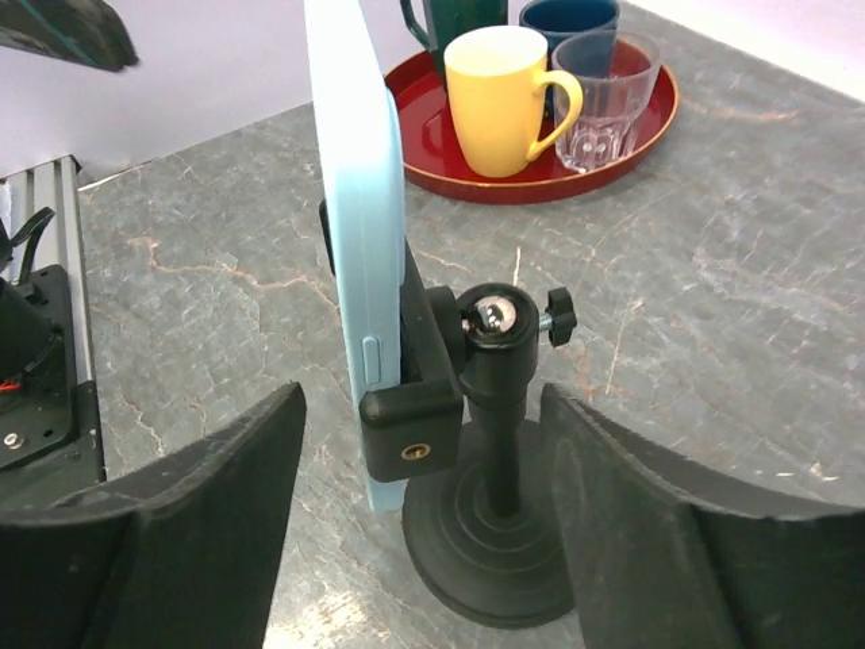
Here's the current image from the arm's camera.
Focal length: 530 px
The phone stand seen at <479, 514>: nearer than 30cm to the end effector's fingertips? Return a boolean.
true
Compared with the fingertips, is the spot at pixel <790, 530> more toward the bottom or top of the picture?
bottom
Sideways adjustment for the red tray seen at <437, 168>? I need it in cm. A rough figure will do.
right: 1cm
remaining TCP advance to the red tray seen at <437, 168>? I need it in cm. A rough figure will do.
about 36cm
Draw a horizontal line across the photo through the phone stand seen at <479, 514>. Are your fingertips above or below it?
above
